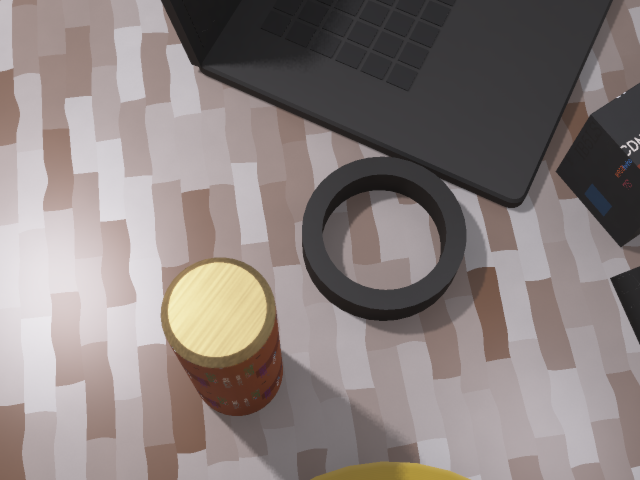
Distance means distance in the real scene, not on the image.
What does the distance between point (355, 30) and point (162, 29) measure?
0.445ft

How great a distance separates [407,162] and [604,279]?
0.473ft

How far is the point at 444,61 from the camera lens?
0.588 metres

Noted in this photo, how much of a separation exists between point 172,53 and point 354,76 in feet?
0.421

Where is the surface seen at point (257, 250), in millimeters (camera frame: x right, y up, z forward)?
(-40, -7, 549)

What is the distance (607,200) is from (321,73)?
0.203 metres

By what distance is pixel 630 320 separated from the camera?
1.555ft

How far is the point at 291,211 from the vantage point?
55.9 cm

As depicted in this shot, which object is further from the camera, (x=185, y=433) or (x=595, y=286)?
(x=595, y=286)

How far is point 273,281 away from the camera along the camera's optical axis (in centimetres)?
54.2

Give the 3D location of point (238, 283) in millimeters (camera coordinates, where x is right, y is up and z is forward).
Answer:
(-38, -20, 400)

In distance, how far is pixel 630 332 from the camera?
0.533m

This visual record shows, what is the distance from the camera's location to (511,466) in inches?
19.80

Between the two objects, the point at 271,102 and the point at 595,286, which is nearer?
the point at 595,286

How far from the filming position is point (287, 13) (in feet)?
1.967

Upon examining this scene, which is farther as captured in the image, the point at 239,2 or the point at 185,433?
the point at 239,2

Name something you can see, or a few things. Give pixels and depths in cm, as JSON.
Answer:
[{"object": "can", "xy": [225, 334], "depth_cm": 39.1}]

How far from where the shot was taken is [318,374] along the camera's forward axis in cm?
52.1
